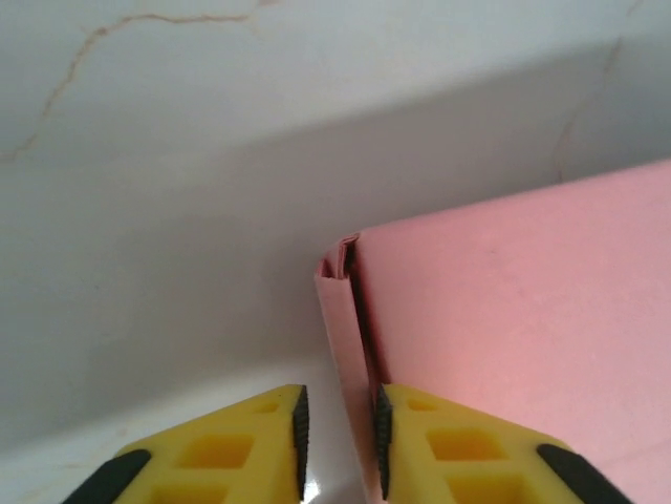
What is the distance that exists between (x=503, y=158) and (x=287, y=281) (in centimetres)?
9.0

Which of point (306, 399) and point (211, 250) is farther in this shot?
point (211, 250)

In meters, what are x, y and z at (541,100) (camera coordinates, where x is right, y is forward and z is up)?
(0.077, 0.154, 0.057)

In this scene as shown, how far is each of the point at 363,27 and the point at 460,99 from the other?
0.041 meters

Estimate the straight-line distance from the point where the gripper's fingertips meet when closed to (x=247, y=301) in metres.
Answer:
0.042

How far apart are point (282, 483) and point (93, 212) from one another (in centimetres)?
8.3

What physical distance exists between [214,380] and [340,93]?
92 mm

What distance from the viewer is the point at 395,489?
0.225 ft

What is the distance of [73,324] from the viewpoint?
0.104 meters

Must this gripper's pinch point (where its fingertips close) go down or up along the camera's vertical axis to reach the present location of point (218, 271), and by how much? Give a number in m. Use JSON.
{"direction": "up", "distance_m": 0.029}

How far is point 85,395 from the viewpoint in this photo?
0.344 feet

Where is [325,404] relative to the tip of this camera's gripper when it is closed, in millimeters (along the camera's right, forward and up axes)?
(-5, 33, -12)

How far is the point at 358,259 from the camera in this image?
121mm

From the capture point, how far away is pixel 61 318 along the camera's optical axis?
4.04 inches

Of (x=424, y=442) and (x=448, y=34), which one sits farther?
(x=448, y=34)

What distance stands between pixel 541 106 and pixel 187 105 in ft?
0.413

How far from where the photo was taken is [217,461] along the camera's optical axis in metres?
0.069

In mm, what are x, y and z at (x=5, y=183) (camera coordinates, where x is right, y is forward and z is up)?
(-80, 99, 16)

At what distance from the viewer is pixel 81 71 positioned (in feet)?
0.340

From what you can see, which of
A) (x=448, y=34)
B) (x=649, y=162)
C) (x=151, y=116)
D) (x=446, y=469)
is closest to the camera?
(x=446, y=469)

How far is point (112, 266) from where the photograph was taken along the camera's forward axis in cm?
10.7

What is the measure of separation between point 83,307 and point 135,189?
33 millimetres

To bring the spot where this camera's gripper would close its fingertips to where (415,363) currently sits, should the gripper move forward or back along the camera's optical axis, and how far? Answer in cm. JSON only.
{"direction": "forward", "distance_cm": 2.1}

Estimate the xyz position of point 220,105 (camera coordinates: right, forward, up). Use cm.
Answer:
(-3.2, 11.5, 4.1)

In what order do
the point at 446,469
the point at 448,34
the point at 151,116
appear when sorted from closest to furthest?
the point at 446,469
the point at 151,116
the point at 448,34

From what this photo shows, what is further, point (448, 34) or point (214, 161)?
point (448, 34)

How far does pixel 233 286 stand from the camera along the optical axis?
4.60 inches
